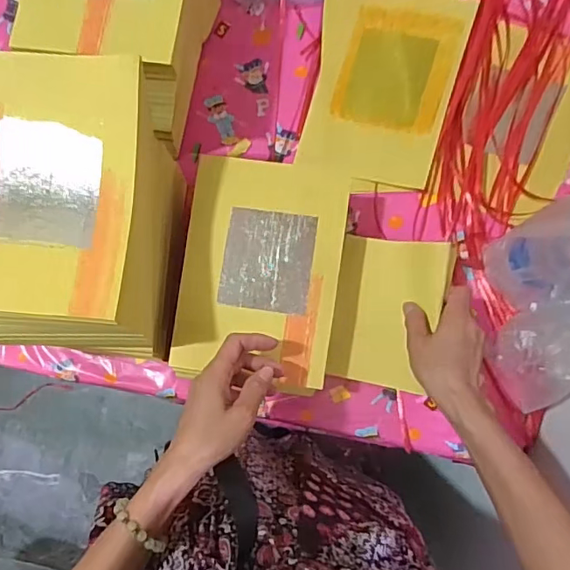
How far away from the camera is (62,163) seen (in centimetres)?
42.5

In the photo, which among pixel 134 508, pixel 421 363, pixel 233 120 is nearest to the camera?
pixel 134 508

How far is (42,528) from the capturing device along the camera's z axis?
125.0 cm

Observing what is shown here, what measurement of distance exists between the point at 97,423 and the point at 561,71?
120.7 cm

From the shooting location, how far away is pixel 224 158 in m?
0.558

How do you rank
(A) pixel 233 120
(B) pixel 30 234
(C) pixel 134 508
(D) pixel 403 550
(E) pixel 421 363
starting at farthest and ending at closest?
1. (A) pixel 233 120
2. (E) pixel 421 363
3. (D) pixel 403 550
4. (B) pixel 30 234
5. (C) pixel 134 508

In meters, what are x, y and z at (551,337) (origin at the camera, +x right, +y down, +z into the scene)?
(0.254, 0.056, 0.562)

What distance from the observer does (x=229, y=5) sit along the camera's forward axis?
2.263 feet

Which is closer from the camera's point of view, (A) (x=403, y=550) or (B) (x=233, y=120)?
(A) (x=403, y=550)

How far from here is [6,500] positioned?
49.08 inches

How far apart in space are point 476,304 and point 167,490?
43.2cm

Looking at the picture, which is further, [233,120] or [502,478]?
[233,120]

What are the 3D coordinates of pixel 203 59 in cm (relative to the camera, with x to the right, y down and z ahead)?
(-11.3, -28.9, 67.6)

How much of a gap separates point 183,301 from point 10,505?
113.2cm

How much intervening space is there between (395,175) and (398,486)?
2.439 ft

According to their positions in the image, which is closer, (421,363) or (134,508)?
(134,508)

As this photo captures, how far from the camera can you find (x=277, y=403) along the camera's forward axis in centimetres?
62.2

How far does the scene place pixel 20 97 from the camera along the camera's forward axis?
41.8 cm

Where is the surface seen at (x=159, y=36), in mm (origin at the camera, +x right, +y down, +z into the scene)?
(-121, -230, 480)

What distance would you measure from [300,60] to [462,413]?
472 millimetres

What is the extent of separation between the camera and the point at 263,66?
0.684 meters

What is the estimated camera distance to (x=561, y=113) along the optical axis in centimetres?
68.7

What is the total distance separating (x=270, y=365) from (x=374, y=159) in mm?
321
